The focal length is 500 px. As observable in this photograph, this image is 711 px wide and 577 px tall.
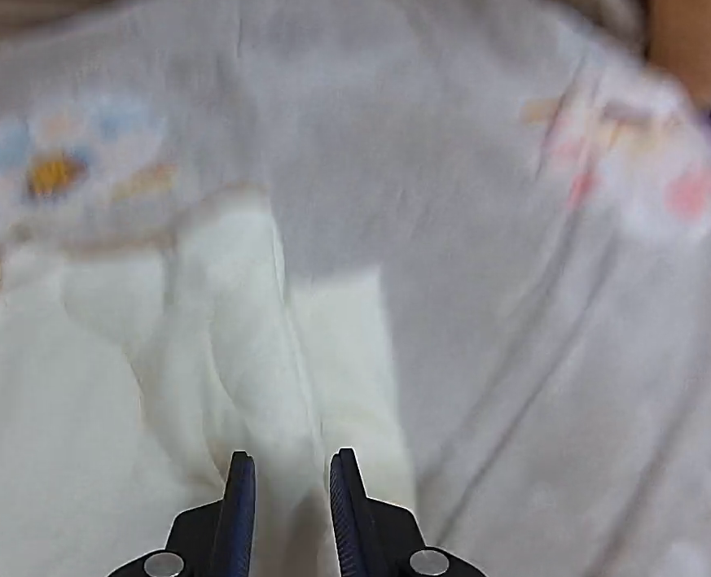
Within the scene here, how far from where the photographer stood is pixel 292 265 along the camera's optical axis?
273 millimetres

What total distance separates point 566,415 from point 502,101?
0.874 ft

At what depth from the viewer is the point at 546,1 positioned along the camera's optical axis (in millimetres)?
480

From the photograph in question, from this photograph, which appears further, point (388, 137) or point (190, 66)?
point (190, 66)

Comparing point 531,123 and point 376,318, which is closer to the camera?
point 376,318

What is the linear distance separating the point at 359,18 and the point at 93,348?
378mm

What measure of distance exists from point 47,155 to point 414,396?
341 millimetres

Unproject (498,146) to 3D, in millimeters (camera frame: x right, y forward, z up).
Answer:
(103, 343, 101)

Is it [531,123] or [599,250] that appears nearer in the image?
[599,250]

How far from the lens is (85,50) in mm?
427

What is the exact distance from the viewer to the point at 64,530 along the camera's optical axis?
0.518ft

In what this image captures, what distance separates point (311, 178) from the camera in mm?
318

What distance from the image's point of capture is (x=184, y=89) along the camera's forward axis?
0.39 metres

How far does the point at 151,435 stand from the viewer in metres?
0.18

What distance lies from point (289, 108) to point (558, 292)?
232 mm

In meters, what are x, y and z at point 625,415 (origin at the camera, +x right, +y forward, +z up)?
(0.131, 0.212, -0.056)

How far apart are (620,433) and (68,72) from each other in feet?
1.71

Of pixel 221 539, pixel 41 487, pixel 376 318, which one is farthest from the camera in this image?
pixel 376 318

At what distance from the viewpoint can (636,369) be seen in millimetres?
228

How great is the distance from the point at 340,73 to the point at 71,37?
0.32 meters

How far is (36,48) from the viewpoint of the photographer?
442mm

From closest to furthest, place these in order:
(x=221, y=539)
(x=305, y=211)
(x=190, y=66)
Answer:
(x=221, y=539)
(x=305, y=211)
(x=190, y=66)

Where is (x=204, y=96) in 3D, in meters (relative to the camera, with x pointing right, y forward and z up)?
(-0.117, 0.377, 0.158)
